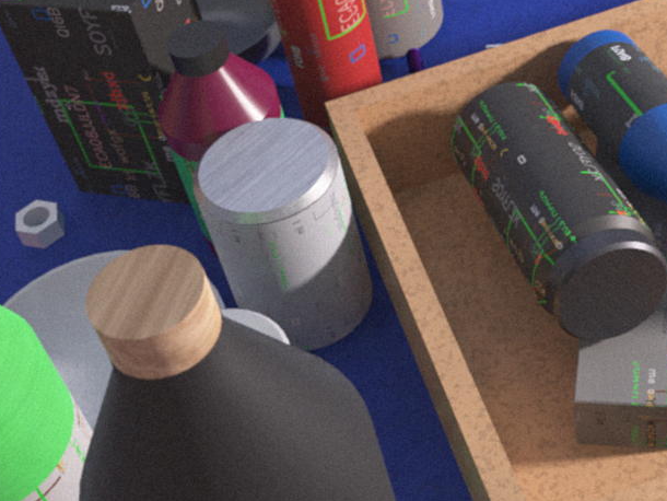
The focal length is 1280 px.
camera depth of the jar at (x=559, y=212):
59.3 centimeters
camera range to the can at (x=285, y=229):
61.9 centimeters
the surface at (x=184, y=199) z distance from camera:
78.4 centimeters
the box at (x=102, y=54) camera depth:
70.7 centimeters
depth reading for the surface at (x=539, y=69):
71.7 centimeters
